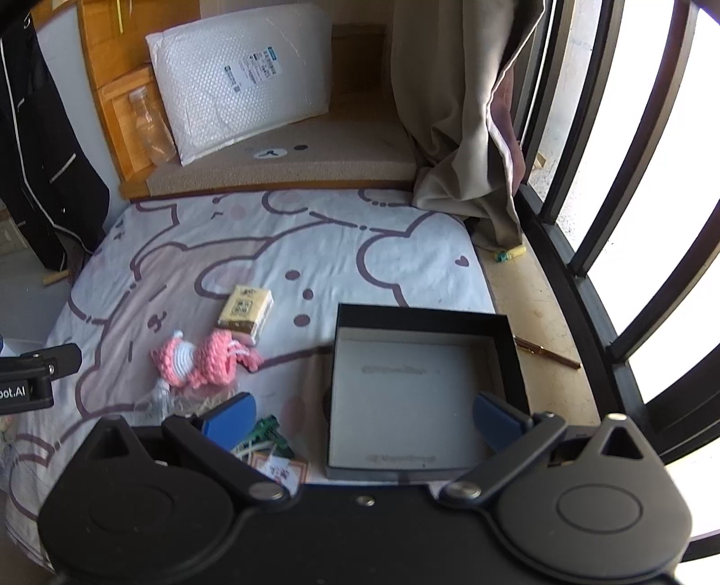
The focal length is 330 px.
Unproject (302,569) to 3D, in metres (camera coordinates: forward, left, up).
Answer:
(0.038, 0.010, -0.038)

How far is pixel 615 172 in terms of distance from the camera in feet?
1.08

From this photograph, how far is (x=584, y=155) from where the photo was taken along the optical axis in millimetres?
393

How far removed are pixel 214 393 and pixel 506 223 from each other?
0.55m

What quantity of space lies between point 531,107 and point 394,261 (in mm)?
449

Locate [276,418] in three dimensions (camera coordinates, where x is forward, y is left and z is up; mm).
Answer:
(326, 93, -110)

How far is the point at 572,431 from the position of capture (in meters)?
0.07

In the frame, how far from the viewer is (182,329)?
404mm

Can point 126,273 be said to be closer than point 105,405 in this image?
No

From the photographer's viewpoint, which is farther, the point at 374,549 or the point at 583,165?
the point at 583,165

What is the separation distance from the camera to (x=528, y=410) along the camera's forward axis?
0.963ft

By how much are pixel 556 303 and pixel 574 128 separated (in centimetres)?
30.9

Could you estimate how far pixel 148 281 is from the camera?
0.45 meters

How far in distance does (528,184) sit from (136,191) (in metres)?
0.82

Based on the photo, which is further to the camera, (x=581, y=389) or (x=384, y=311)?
(x=581, y=389)

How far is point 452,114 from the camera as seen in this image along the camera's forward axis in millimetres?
533

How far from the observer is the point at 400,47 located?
1.858ft

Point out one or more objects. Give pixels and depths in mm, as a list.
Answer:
- small yellow box (246, 311): 394 mm
- small card (284, 470): 293 mm
